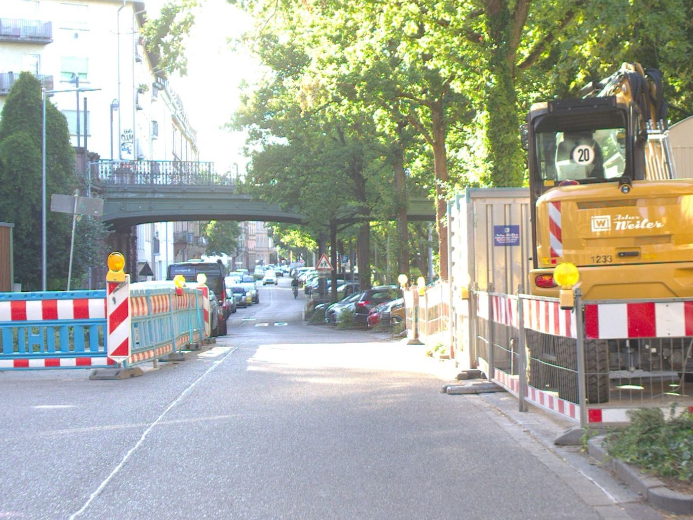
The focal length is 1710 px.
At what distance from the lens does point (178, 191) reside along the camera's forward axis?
79.7 meters

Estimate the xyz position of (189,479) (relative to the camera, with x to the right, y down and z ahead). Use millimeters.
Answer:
(-1012, 1406, 10998)

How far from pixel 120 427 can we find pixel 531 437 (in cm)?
357

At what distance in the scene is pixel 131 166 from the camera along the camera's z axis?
78.2 metres

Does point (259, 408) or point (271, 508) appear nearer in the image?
point (271, 508)

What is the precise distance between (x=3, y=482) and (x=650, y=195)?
6974 mm

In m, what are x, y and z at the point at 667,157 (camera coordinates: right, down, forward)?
(3.32, -1.05, 17.67)

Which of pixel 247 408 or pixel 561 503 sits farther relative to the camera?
pixel 247 408

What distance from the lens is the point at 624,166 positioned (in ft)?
52.0

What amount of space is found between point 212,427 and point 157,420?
855mm

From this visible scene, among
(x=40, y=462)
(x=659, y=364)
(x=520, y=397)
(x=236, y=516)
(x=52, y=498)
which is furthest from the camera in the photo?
(x=520, y=397)

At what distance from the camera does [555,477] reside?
10437 mm

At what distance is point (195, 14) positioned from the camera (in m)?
25.0

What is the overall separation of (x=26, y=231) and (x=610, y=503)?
4000 centimetres

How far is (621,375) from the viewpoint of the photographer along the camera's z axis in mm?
15403

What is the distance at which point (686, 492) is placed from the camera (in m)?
9.32

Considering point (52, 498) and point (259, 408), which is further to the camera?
point (259, 408)

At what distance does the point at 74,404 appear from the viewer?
16.7m

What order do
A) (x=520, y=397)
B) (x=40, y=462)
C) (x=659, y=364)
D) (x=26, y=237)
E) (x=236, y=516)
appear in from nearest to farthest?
(x=236, y=516)
(x=40, y=462)
(x=659, y=364)
(x=520, y=397)
(x=26, y=237)

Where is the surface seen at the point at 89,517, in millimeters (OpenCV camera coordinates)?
(-1414, 1410, 9379)

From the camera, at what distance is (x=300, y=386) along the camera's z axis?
18.9 m

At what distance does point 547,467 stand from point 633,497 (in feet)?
4.49

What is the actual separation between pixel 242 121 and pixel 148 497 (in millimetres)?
41248
